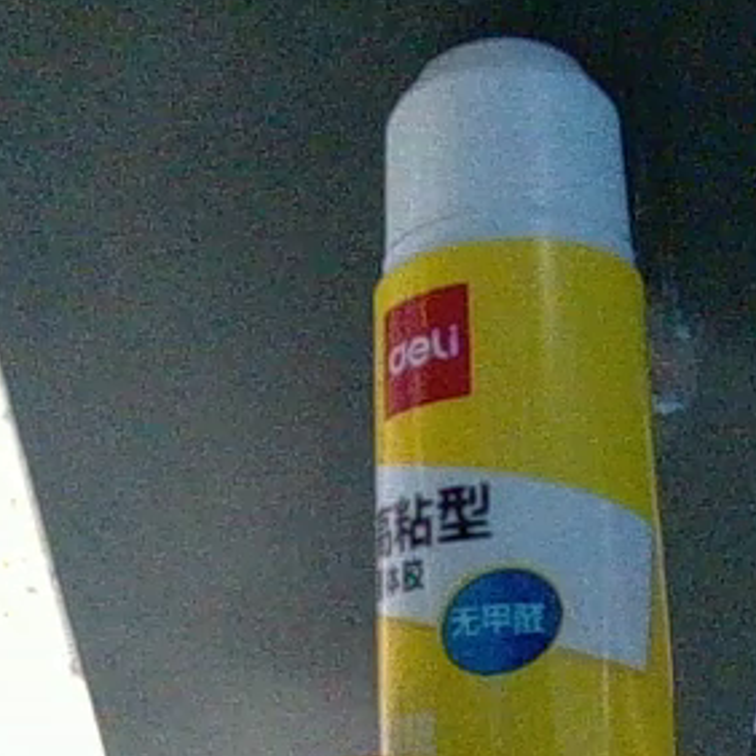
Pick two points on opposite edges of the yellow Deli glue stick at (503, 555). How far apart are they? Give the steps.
True size ≈ 2.3 cm
Endpoints: (376, 560), (658, 549)
Size in the image = √((658 - 376)² + (560 - 549)²) = 282 px
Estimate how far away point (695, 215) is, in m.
0.114
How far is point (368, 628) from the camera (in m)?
0.156
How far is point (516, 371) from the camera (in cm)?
8.3
